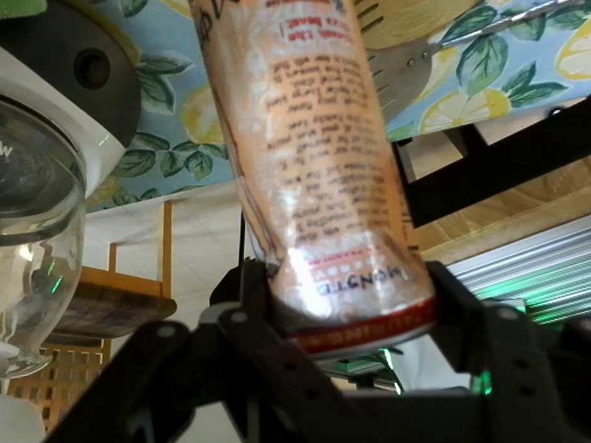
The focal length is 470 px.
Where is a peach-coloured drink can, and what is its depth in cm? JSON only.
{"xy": [320, 158], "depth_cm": 14.0}
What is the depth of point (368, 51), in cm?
31.8
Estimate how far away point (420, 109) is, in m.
0.386
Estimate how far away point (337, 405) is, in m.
0.083
